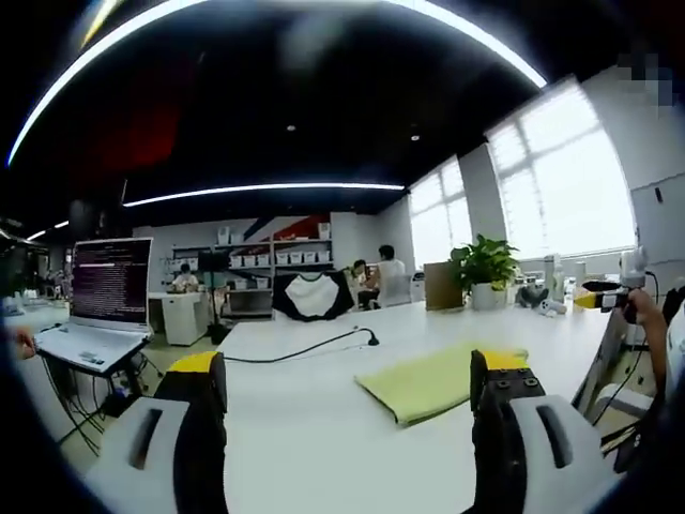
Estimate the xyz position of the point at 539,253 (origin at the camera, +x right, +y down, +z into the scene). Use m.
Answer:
(2.141, -0.009, 1.880)

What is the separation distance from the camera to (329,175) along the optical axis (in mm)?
3648

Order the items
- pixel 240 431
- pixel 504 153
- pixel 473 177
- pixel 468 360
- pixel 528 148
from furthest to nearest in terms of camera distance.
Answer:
pixel 473 177
pixel 504 153
pixel 528 148
pixel 468 360
pixel 240 431

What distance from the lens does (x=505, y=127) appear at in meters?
2.05

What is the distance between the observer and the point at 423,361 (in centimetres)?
50.1

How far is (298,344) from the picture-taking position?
29.11 inches

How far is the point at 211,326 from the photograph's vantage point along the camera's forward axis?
9.968 feet

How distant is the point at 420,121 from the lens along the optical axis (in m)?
2.33

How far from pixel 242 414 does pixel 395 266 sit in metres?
2.84

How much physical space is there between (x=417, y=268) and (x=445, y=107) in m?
3.16

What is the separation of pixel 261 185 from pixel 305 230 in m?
2.05

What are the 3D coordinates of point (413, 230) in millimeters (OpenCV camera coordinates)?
(1319, -489, 4583)

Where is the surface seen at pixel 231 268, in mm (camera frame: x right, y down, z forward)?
(-2836, 337, 4836)

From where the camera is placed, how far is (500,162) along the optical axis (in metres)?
2.29

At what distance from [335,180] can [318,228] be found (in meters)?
1.85

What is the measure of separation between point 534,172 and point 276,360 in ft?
9.53

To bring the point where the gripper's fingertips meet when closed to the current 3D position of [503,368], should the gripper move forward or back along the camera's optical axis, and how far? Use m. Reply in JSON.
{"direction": "back", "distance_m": 0.049}

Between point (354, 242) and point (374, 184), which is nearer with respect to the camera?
point (374, 184)

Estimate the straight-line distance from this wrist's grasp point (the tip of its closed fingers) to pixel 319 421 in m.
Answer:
0.29

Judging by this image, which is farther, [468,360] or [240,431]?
[468,360]

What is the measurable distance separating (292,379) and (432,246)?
12.816ft

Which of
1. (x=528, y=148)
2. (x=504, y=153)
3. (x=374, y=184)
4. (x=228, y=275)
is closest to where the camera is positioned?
(x=528, y=148)

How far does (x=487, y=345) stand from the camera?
515 mm

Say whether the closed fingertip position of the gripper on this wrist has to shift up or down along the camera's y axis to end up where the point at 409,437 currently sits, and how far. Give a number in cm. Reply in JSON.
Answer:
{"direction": "down", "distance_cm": 21.1}

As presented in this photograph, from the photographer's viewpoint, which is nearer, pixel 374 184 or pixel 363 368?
pixel 363 368

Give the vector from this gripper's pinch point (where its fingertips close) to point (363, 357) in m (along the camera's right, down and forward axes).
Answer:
(0.038, 0.241, 0.466)

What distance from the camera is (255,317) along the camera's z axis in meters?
4.61
